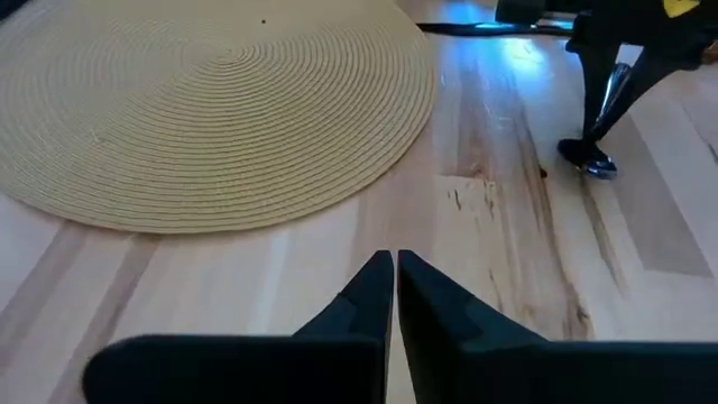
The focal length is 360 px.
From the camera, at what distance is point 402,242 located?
0.219 metres

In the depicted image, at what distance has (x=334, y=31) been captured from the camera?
0.345 meters

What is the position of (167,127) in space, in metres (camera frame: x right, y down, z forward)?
(-0.139, -0.056, 0.258)

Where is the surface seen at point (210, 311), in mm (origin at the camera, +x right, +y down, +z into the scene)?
(-78, 55, 187)

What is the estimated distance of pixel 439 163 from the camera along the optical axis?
0.260 metres

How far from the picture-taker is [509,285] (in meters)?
0.208

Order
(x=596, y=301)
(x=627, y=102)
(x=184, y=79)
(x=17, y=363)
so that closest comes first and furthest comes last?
(x=17, y=363), (x=596, y=301), (x=627, y=102), (x=184, y=79)

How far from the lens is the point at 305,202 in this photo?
0.229 m

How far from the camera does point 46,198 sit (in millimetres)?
217

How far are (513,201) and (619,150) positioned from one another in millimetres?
114

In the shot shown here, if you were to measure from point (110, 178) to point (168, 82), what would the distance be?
0.100 m

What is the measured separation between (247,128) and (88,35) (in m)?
0.190

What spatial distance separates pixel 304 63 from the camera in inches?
12.36

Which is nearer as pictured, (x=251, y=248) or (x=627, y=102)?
(x=251, y=248)

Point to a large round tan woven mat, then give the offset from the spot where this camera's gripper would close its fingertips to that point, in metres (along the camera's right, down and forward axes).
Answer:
(214,102), offset (-0.123, -0.098, 0.167)

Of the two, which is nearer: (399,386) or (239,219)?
(399,386)

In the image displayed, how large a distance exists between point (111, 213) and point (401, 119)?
204 mm

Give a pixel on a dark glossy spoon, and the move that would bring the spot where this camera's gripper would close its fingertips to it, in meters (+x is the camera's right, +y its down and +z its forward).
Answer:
(597, 158), offset (0.165, -0.054, 0.159)

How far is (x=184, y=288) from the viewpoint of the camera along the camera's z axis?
19.2 cm
